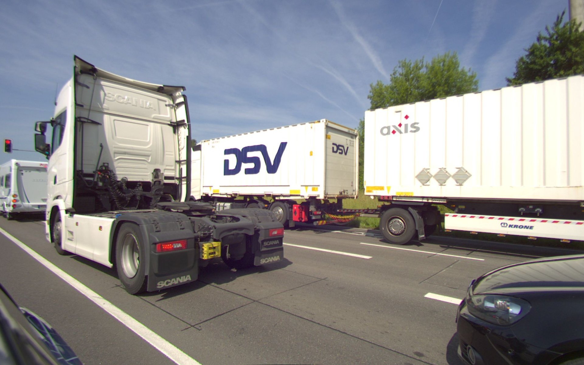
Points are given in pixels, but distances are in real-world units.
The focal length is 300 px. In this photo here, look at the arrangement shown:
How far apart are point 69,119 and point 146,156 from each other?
5.43 ft

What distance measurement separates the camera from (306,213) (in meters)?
11.2

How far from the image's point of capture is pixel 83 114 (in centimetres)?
636

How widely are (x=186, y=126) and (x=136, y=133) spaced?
1.19 meters

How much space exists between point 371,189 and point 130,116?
8.58 m

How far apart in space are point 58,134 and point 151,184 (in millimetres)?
2248

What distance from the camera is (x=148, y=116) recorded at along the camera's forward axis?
7.44 metres

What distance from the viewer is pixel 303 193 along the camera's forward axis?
1103cm

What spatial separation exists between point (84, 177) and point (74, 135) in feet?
2.78

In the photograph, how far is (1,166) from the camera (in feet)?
47.2

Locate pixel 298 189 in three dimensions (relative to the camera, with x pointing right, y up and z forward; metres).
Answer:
(0.41, -0.28, 11.19)

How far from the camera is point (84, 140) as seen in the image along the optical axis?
20.7 ft

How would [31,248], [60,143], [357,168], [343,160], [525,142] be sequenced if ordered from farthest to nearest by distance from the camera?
[357,168], [343,160], [31,248], [525,142], [60,143]

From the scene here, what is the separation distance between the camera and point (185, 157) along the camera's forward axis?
7.81 metres

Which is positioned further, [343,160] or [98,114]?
[343,160]

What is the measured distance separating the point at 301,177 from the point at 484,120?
5.77 meters

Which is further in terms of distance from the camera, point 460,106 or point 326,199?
point 326,199

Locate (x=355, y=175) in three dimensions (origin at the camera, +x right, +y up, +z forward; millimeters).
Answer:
(2408, 200, 10816)

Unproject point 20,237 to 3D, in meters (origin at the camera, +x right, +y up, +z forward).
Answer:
(-8.00, -1.62, 9.11)

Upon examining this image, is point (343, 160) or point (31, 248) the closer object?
point (31, 248)

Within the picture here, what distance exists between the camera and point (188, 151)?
7.73 metres

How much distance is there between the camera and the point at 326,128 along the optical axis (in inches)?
412

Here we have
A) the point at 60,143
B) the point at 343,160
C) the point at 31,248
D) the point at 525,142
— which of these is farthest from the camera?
the point at 343,160
